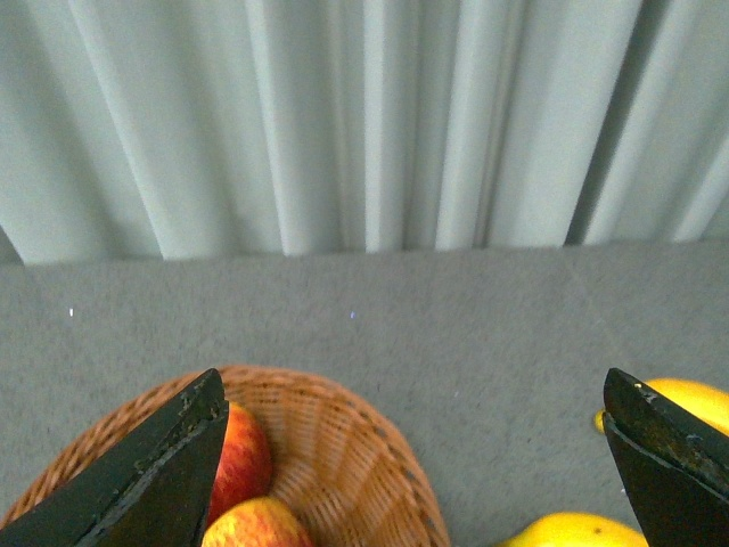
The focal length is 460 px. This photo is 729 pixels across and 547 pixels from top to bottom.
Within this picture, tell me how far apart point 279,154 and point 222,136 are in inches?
2.94

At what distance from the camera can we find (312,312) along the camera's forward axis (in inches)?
18.57

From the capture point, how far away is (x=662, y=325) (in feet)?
1.483

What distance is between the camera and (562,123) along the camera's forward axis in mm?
456

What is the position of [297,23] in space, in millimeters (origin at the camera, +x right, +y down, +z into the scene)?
(-59, -228, 401)

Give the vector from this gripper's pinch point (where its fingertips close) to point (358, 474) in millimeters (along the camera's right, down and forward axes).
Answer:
(-13, 105, 192)

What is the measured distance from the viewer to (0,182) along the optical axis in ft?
1.512

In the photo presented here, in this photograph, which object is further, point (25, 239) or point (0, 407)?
point (25, 239)

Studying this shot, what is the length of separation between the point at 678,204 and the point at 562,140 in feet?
0.649

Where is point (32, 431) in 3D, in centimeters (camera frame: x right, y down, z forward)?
(-26.8, 12.2, 36.3)

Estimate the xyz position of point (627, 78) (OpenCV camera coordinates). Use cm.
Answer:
(25.8, -19.8, 44.2)

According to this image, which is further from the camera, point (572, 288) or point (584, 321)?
point (572, 288)

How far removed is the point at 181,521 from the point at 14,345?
46.9cm

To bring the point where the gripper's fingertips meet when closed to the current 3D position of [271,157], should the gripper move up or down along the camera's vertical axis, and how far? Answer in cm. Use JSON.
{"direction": "up", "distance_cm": 14.7}

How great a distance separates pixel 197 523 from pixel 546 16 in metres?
0.478

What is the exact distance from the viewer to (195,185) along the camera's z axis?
1.600 ft

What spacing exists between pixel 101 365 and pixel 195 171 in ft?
0.700

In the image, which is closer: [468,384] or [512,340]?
[468,384]

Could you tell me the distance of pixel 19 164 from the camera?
0.456m

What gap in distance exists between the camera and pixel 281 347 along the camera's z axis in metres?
0.434

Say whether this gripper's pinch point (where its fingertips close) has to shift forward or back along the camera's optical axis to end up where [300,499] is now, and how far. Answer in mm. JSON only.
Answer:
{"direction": "forward", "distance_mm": 202}

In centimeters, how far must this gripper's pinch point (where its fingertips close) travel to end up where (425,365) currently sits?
32.0

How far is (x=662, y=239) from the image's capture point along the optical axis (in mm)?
568

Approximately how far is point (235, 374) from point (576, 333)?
32.5cm

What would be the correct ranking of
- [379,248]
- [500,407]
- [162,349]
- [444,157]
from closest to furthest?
1. [500,407]
2. [162,349]
3. [444,157]
4. [379,248]

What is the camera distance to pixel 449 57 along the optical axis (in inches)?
17.33

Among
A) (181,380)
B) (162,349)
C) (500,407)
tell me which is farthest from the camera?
(162,349)
